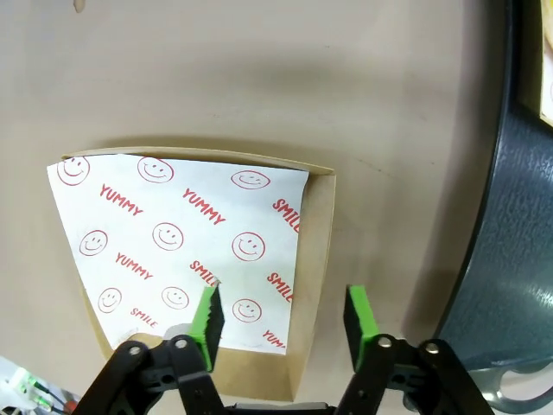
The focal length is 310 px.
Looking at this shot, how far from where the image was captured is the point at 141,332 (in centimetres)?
18.8

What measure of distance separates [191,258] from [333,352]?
109 mm

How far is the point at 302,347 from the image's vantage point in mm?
164

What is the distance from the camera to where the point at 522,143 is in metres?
0.131

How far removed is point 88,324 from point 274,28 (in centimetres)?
23.2

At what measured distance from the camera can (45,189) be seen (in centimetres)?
16.0

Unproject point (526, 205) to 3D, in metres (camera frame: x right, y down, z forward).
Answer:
(0.143, -0.005, 0.142)

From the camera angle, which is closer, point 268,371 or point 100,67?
point 100,67

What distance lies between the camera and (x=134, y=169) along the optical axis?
0.129 m

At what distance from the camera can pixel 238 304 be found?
0.561 feet

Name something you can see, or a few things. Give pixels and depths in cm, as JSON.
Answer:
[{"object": "table", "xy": [259, 78], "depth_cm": 13.4}, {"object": "empty lined box", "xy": [314, 259], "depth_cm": 14.8}]

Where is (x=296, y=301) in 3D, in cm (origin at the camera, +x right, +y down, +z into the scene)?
(0.9, 4.7, 16.6)

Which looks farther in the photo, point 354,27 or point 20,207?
point 20,207

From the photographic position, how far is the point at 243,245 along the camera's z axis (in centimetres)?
15.6

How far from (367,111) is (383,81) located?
0.016m

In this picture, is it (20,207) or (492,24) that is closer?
(492,24)

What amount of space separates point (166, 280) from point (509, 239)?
202 mm

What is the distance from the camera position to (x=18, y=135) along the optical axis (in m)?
0.149
